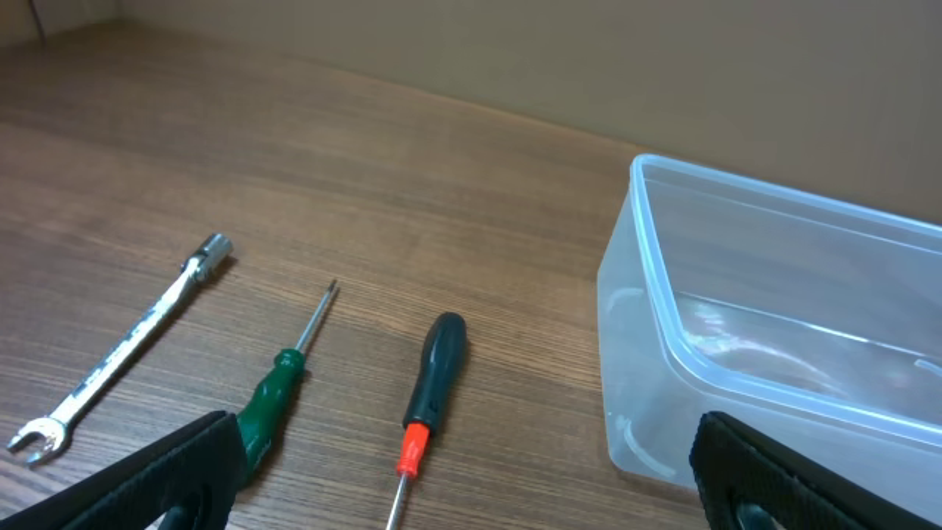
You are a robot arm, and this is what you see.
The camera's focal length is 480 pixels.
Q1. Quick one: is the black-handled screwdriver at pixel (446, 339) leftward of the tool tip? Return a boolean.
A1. True

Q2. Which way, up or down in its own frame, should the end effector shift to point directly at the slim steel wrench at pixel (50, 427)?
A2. It's down in the gripper's frame.

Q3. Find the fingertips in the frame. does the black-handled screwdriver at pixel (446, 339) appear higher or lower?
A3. The black-handled screwdriver at pixel (446, 339) is higher in the frame.

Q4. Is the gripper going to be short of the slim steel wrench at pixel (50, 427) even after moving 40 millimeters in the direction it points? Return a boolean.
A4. True

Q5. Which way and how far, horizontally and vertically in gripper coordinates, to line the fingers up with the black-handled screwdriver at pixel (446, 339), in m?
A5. Go 0.014 meters left and 0.083 meters down.

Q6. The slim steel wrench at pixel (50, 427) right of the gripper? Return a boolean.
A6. False

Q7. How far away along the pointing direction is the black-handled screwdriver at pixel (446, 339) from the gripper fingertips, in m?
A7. 0.153 meters ahead.

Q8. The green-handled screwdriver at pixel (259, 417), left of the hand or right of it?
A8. Going by the photo, left.

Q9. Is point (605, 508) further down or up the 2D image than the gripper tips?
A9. In the 2D image, point (605, 508) appears further down.

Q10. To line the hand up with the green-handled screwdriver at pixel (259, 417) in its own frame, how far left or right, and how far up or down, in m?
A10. Move 0.097 meters left and 0.086 meters down.

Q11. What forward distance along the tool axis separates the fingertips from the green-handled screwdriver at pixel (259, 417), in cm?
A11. The green-handled screwdriver at pixel (259, 417): 9.5 centimeters.

